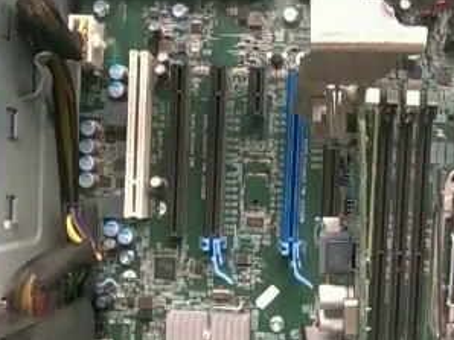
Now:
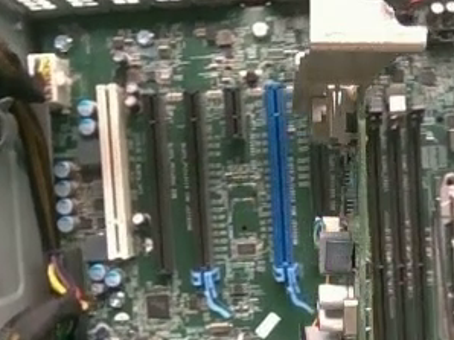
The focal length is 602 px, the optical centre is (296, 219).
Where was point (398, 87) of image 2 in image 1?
[414, 83]
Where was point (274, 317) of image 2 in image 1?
[275, 290]
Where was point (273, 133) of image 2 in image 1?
[292, 114]
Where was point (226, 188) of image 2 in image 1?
[241, 162]
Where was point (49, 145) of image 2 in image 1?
[77, 103]
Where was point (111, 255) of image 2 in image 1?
[127, 213]
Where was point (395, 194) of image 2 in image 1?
[401, 185]
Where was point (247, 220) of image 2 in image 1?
[258, 194]
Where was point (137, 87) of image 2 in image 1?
[168, 57]
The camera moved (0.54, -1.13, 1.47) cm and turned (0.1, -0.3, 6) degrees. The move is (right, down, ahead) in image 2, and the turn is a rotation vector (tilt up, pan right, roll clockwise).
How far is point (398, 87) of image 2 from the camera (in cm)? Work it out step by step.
Match in image 1: (414, 83)
Lens distortion: small
Corrected for the turn = (414, 83) rotated by (-0.1, 0.3, -6) degrees = (402, 72)
Parallax in y = 72 - 87 = -15 px
Pixels from centre = 72 - 219 = -147 px
Depth = (focal length * move down - pixels from centre * move ahead) / parallax = (602 * (-1.13) - (-147) * 1.47) / (-15) = (-680.26 - (-216.09)) / (-15) = -464.17 / (-15) = 30.9 cm
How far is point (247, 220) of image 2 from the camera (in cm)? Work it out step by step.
Match in image 1: (258, 194)
Lens distortion: small
Corrected for the turn = (258, 194) rotated by (-0.1, 0.3, -6) degrees = (259, 199)
Parallax in y = 199 - 220 = -21 px
Pixels from centre = 199 - 219 = -20 px
Depth = (focal length * move down - pixels from centre * move ahead) / parallax = (602 * (-1.13) - (-20) * 1.47) / (-21) = (-680.26 - (-29.4)) / (-21) = -650.86 / (-21) = 31.0 cm
